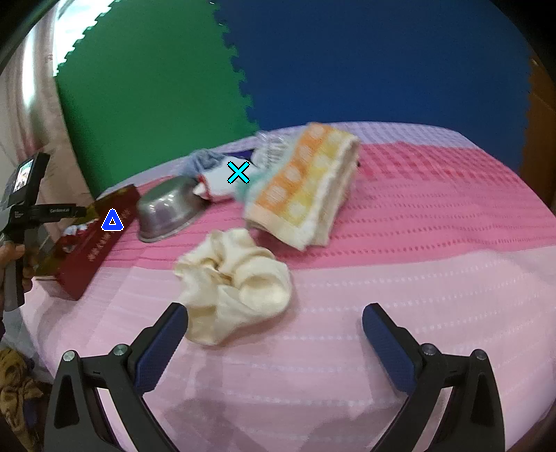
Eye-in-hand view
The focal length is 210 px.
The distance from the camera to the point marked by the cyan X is 28.2 cm.
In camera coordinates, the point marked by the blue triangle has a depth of 27.3 cm.
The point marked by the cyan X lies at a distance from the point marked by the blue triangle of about 22.1 cm.
